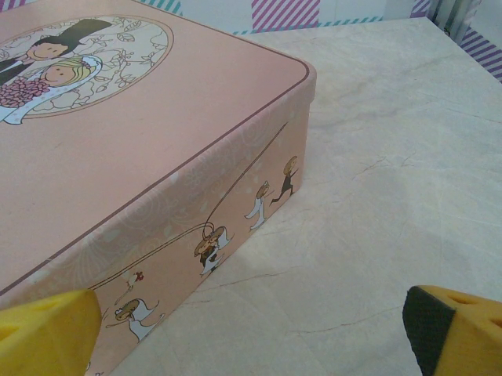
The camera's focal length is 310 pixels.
tool-frame planar fingertip move to the pink box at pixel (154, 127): 4.1 cm left; 3.8 cm up
the pink box along-axis offset from the gripper tips: 6.1 cm
